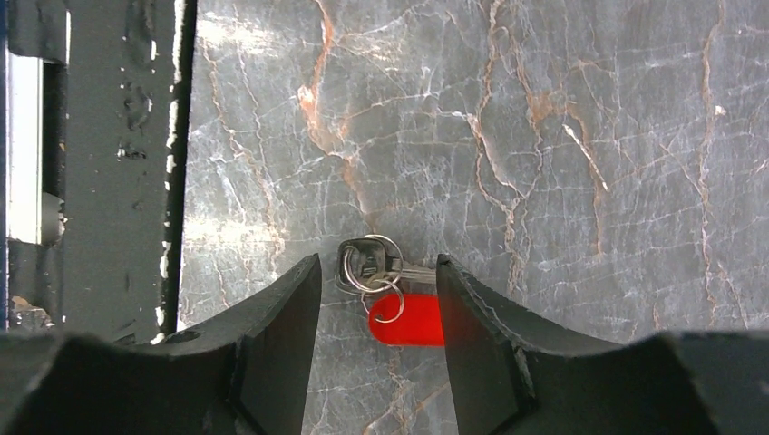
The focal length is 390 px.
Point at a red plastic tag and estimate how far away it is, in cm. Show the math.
Location: (414, 330)
Opposite edges: (405, 345), (407, 295)
Size in the image = sqrt((407 - 405)**2 + (345 - 295)**2) = 50 px
Actual size ~ 2.1 cm
Distance from the camera = focal length * actual size / size in the image = 390 * 2.1 / 50 = 16.4 cm
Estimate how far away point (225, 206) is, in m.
0.154
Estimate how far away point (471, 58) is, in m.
0.152
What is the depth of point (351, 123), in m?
0.153
